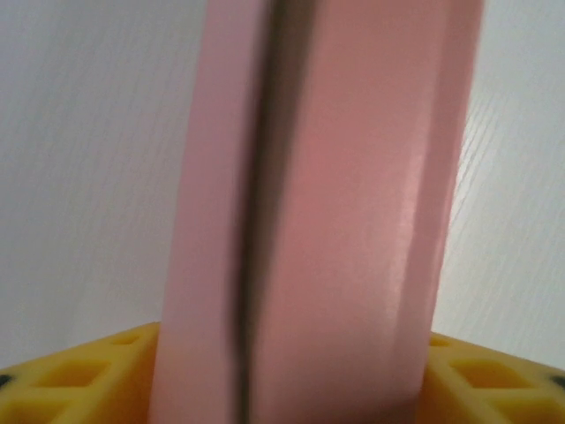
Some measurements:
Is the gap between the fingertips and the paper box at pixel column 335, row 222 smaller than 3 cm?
nope
